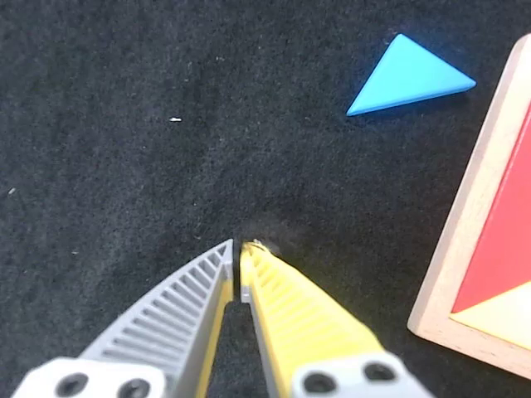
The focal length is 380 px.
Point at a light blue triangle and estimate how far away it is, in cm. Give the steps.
Location: (411, 76)
Endpoints: (397, 35), (412, 103)
Size in pixels = √((412 − 397)² + (103 − 35)²) = 70 px
Physical size ≈ 2.5 cm
Distance from the camera = focal length × physical size ÷ size in pixels = 380 × 2.5 ÷ 70 = 13.6 cm
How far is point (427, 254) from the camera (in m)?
0.145
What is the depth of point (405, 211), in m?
0.146
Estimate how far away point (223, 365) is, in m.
0.144
